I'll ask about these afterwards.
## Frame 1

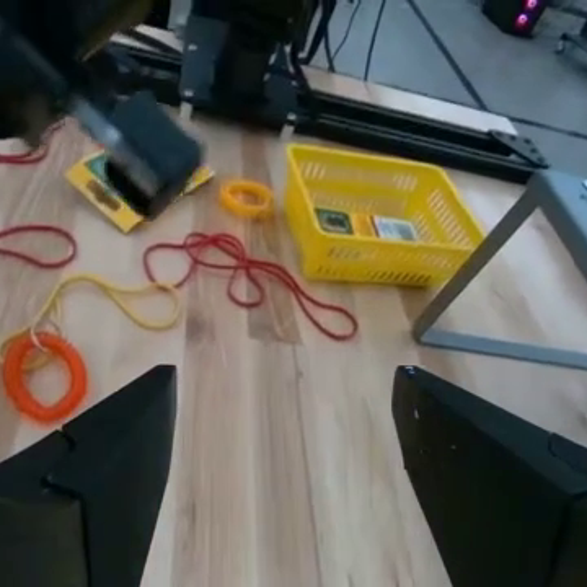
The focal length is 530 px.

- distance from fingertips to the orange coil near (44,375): 23.3 cm
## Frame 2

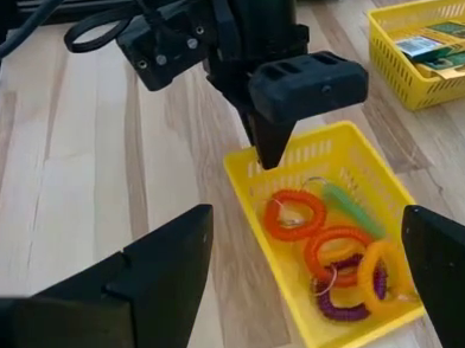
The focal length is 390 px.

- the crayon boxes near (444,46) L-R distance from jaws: right: 15.7 cm
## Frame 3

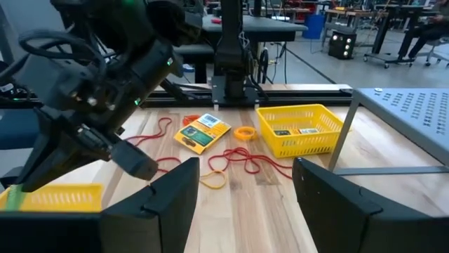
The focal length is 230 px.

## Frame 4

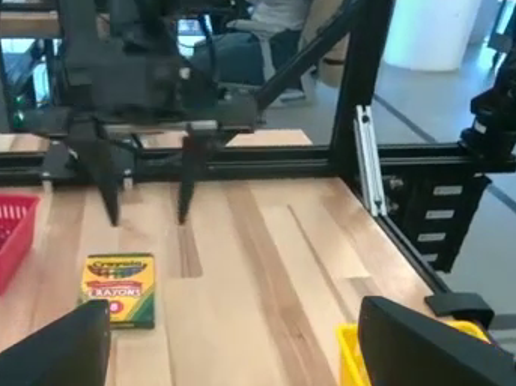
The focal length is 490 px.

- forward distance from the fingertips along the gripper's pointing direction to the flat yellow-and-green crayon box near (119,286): 33.5 cm
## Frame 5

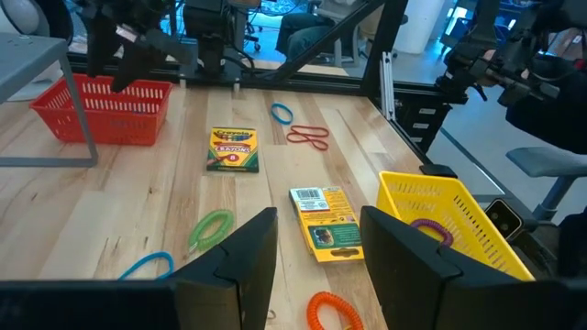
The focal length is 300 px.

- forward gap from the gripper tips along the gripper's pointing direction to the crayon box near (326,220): 21.3 cm
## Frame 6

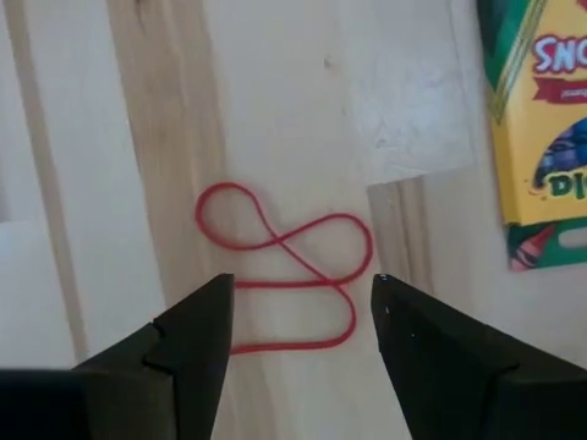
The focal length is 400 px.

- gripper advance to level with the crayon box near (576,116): 4.7 cm
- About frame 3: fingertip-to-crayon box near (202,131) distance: 36.7 cm
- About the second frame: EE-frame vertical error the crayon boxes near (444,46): up: 2.3 cm
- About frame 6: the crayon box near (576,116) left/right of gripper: right
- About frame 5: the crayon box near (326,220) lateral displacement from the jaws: right: 2.5 cm
